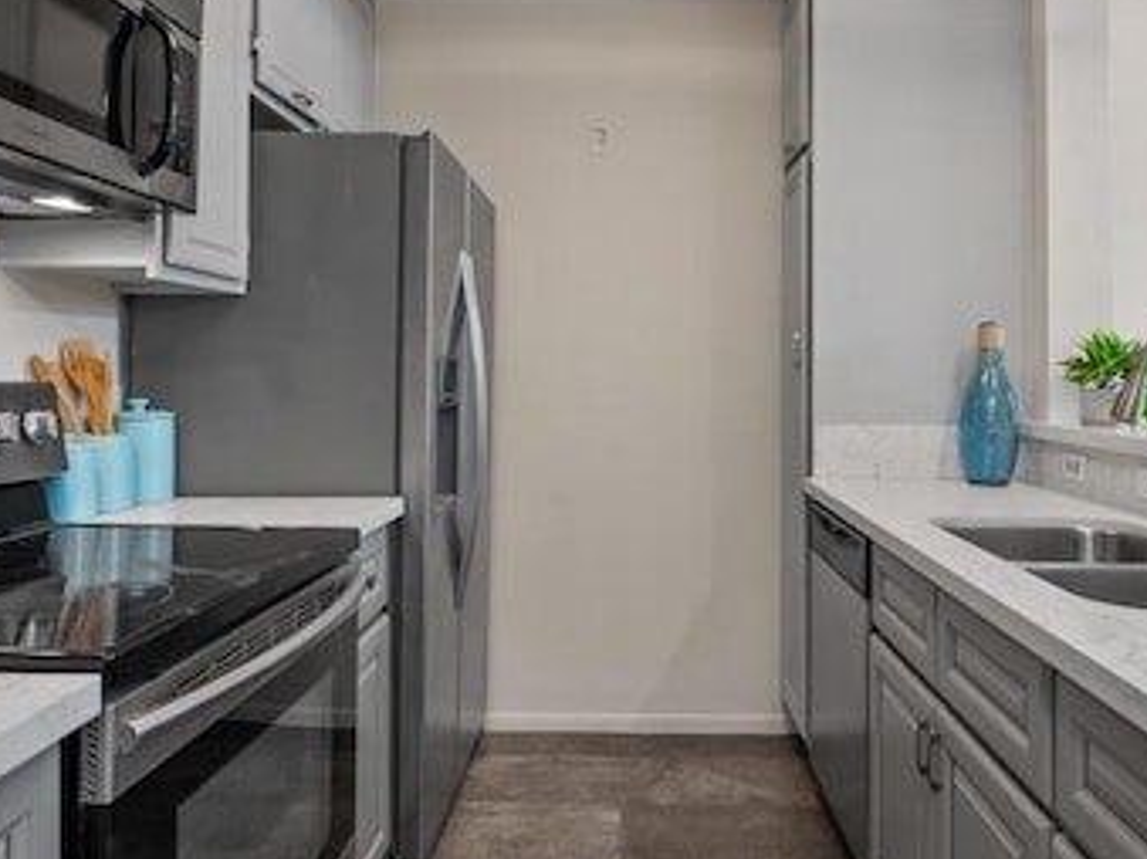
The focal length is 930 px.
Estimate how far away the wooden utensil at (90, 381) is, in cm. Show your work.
Endpoints: (73, 338), (111, 433)
Real size: about 21.4 cm
Size in pixels = sqrt((111 - 73)^2 + (433 - 338)^2) = 102 px
Depth = focal length * real size / size in pixels = 930 * 21.4 / 102 = 195.1 cm
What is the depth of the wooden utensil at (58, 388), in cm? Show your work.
Endpoints: (37, 354), (83, 433)
Real size: about 18.5 cm
Size in pixels = sqrt((83 - 37)^2 + (433 - 354)^2) = 91 px
Depth = focal length * real size / size in pixels = 930 * 18.5 / 91 = 189.1 cm
